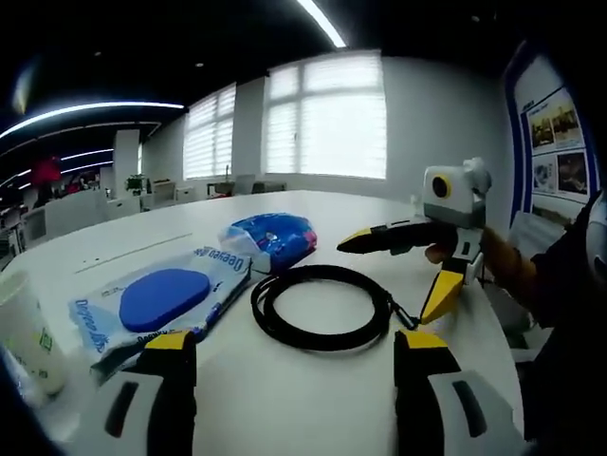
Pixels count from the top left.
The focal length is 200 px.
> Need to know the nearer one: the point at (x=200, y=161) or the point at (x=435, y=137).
the point at (x=435, y=137)
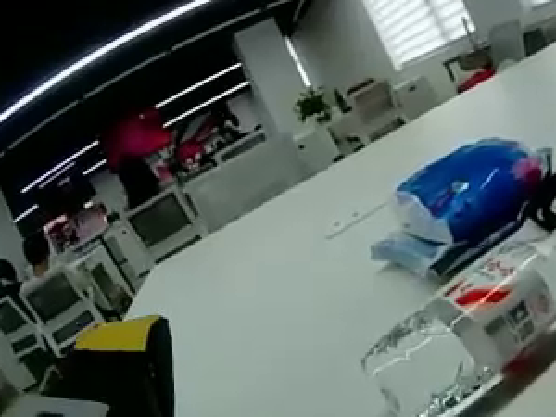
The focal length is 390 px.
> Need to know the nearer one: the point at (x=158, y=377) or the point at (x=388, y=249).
the point at (x=158, y=377)
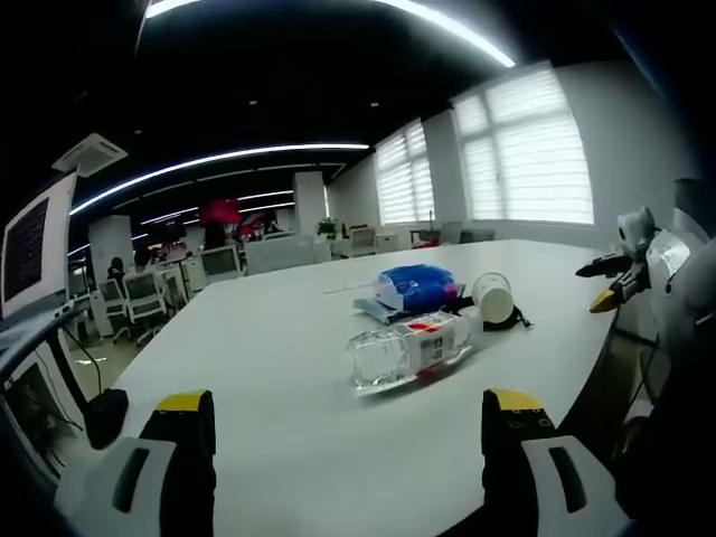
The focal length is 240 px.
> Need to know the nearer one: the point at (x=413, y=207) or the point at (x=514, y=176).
the point at (x=514, y=176)
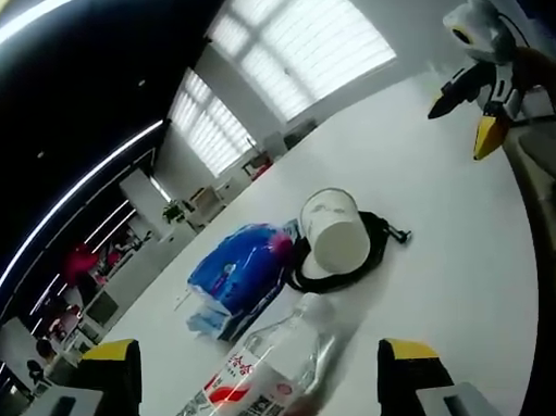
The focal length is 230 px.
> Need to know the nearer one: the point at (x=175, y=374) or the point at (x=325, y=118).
the point at (x=175, y=374)
